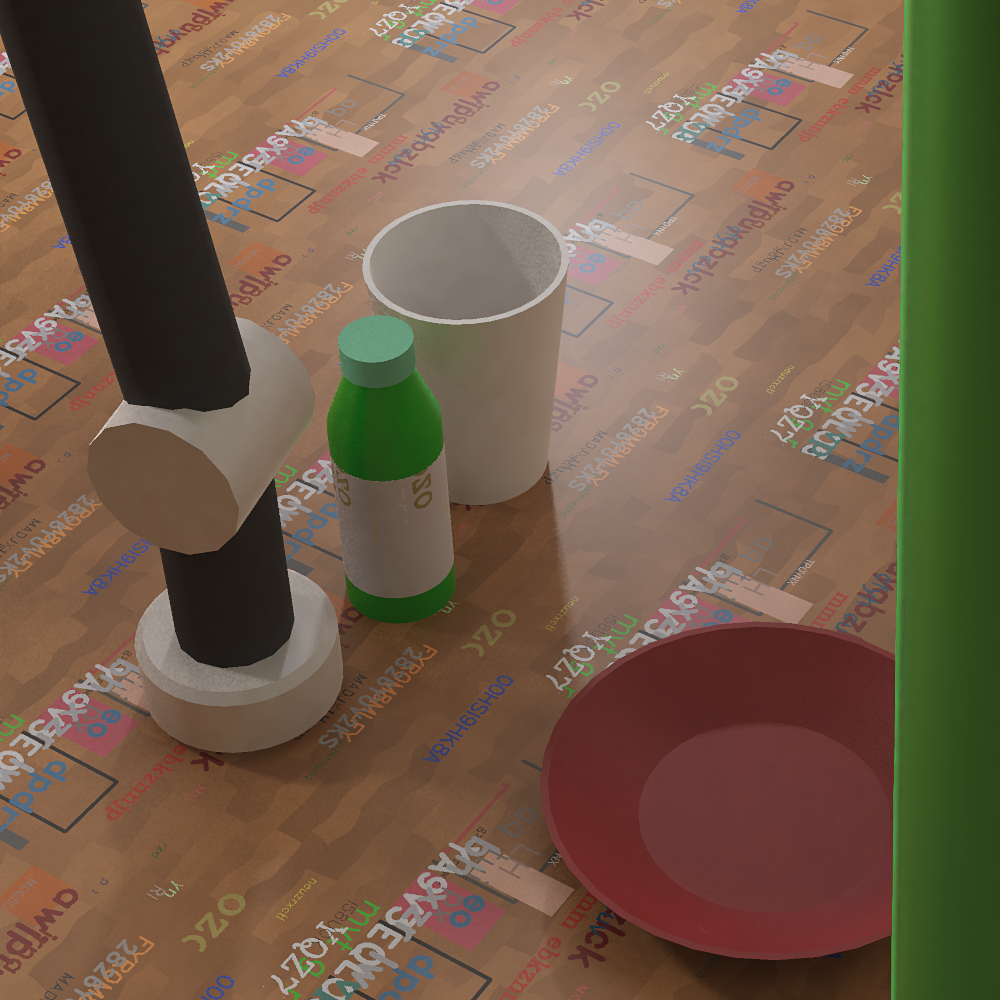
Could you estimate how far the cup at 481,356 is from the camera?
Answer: 1.081 m
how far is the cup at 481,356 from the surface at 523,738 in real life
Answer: 0.161 m
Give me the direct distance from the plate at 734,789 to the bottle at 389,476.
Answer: 0.185 m
